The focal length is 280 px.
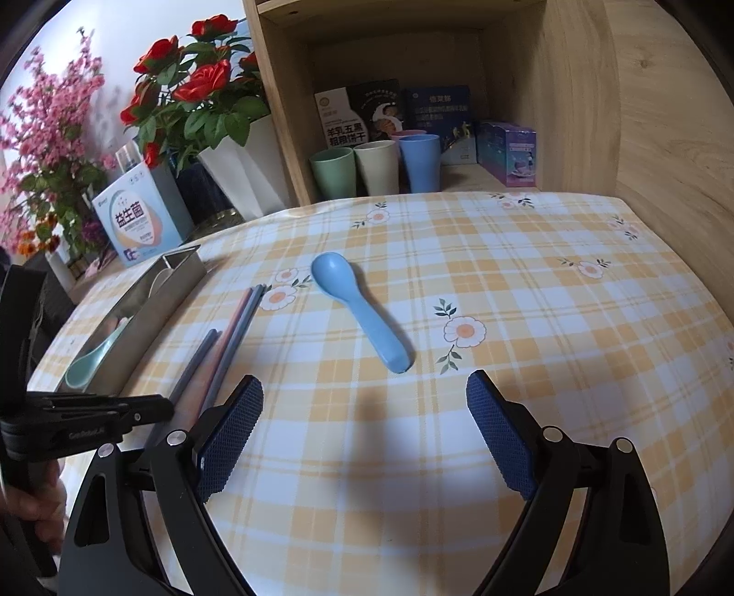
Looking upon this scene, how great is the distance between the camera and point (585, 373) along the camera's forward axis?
14.0 cm

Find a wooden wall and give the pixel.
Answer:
(665, 138)

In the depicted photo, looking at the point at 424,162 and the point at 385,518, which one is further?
the point at 424,162

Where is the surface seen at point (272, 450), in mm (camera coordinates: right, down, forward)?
(-54, 88, 150)

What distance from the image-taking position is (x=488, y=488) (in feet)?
0.356

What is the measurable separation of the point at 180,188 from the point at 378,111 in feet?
1.649

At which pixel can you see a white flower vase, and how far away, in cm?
(243, 170), 37.3 cm

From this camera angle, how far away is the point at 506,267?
0.238 meters

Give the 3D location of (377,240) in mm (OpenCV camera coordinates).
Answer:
(17, -73, 319)

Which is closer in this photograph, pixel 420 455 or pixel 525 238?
pixel 420 455

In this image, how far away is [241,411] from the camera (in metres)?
0.089

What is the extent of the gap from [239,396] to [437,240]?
0.258 metres

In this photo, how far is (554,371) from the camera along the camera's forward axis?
0.148 m

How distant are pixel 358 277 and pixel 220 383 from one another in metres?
0.156

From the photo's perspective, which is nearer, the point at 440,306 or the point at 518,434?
the point at 518,434

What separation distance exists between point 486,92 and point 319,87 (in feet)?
1.327

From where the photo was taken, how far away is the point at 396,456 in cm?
13.5

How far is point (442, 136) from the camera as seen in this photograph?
1.795 feet

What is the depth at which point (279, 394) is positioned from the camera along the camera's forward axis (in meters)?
0.182
